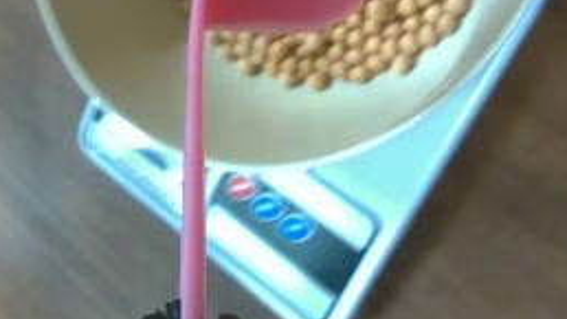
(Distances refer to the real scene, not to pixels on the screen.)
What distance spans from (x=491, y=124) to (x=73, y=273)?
22.0cm

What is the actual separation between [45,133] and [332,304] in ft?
0.590

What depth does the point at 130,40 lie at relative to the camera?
247 mm

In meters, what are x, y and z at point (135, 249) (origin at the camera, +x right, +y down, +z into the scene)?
(-0.073, 0.044, 0.348)

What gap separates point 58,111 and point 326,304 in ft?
0.568

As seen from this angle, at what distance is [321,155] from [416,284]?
117 mm

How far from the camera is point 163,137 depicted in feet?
0.707

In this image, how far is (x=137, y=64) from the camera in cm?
24.1

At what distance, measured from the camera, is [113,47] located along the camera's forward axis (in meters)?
0.239

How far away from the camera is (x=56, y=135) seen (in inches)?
14.36

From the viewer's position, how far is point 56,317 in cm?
37.5

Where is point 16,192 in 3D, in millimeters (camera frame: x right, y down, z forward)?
(-147, 18, 380)

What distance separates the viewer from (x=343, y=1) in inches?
5.26

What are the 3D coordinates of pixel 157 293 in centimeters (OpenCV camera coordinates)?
(-6.1, 6.4, 34.4)

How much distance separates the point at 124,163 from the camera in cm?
32.6

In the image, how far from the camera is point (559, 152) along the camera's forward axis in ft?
0.865

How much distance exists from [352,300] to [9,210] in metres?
0.205
